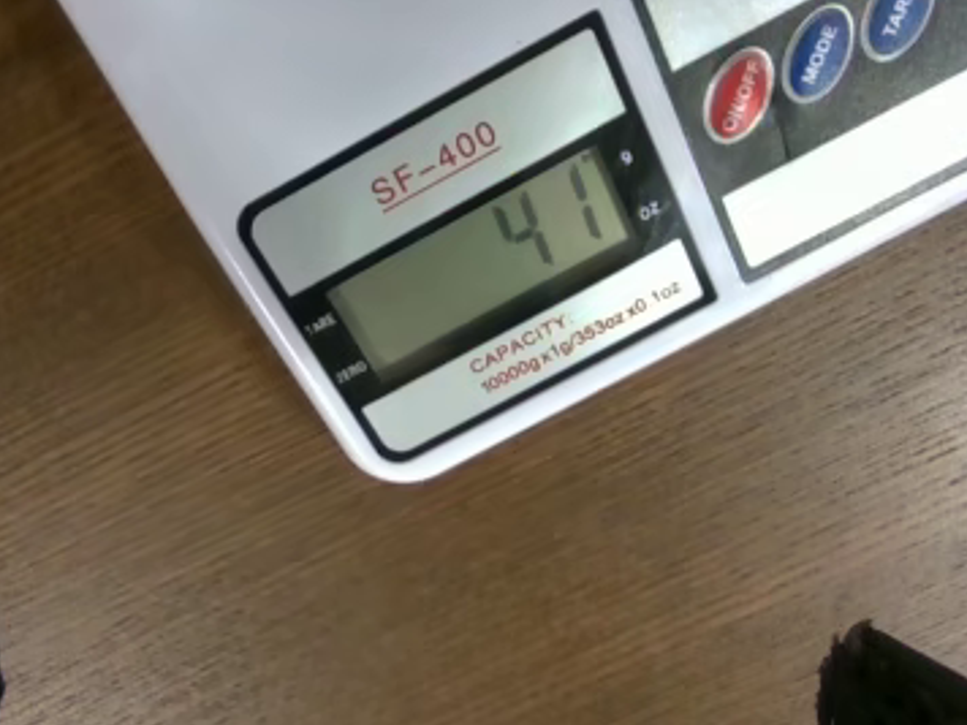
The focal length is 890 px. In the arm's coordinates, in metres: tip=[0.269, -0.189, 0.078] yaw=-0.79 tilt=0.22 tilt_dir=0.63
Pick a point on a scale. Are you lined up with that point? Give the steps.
Scale: pixel (547, 101)
Where the gripper would land: (408, 445)
Error right in the picture ≈ 0.022 m
Error up in the picture ≈ 0.061 m
Picture right, in the arm's axes = (cos(yaw), sin(yaw)) = (cos(-0.79), sin(-0.79)) = (0.704, -0.710)
Picture up, in the arm's axes = (-sin(yaw), cos(yaw)) = (0.710, 0.704)
Move = error right × picture right + error up × picture up = 0.022 × (0.704, -0.710) + 0.061 × (0.710, 0.704) = (0.059, 0.027) m
Goal = tip + move = (0.269, -0.189) + (0.059, 0.027) = (0.328, -0.162) m
Distance to move = √(0.059² + 0.027²) = 0.065 m
Lined up (within 0.02 m)? 0.065 ≥ 0.02, so no
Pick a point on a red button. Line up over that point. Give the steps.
Red button: pixel (740, 88)
Where the gripper would land: (408, 445)
Error right in the picture ≈ 0.055 m
Error up in the picture ≈ 0.064 m
Picture right, in the arm's axes = (cos(yaw), sin(yaw)) = (cos(-0.79), sin(-0.79)) = (0.704, -0.710)
Picture up, in the arm's axes = (-sin(yaw), cos(yaw)) = (0.710, 0.704)
Move = error right × picture right + error up × picture up = 0.055 × (0.704, -0.710) + 0.064 × (0.710, 0.704) = (0.084, 0.006) m
Goal = tip + move = (0.269, -0.189) + (0.084, 0.006) = (0.353, -0.183) m
Distance to move = √(0.084² + 0.006²) = 0.084 m
Lined up to begin with (within 0.02 m)? 0.084 ≥ 0.02, so no
